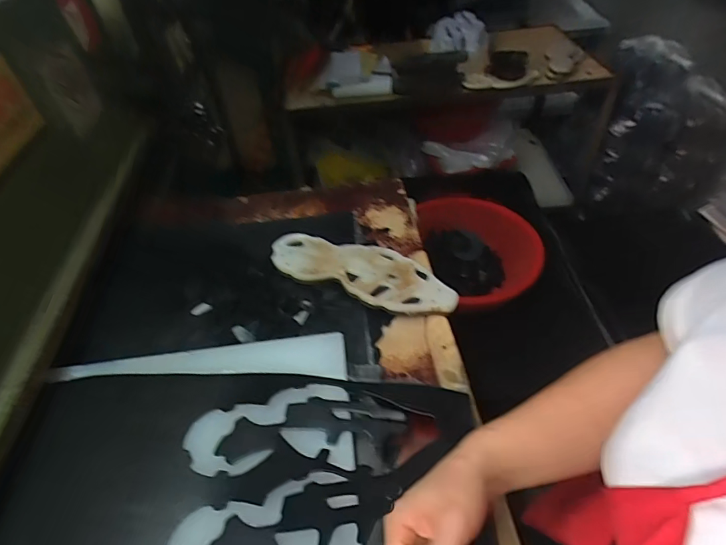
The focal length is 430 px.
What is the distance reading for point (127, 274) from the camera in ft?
2.006

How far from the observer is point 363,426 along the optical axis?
18.72 inches

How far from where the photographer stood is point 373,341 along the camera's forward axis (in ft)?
1.902

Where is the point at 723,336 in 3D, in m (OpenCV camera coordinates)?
(0.198, 0.035, 0.238)

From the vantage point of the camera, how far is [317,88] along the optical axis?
150.7 centimetres

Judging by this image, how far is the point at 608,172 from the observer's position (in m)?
1.635

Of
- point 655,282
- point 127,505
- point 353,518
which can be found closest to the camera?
point 353,518

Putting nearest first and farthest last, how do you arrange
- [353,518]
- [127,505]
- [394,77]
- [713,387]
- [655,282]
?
[713,387]
[353,518]
[127,505]
[394,77]
[655,282]

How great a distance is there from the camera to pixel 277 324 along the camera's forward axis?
1.981 feet

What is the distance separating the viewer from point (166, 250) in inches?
26.00

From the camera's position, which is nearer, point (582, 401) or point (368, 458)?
point (582, 401)

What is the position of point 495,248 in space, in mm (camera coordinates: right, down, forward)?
(366, -67, 1193)

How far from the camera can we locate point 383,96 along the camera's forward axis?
59.00 inches

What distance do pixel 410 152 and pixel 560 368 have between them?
42.21 inches

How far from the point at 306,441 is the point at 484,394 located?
824mm

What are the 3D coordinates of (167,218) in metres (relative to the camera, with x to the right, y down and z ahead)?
(-0.337, -0.093, 0.747)

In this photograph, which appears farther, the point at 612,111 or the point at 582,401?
the point at 612,111

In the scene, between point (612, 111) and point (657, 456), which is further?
point (612, 111)

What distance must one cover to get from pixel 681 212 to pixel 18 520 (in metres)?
2.056

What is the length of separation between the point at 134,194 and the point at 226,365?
37.3 cm

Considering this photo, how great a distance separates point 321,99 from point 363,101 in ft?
0.461

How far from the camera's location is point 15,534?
401 millimetres

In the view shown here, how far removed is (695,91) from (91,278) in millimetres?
1861
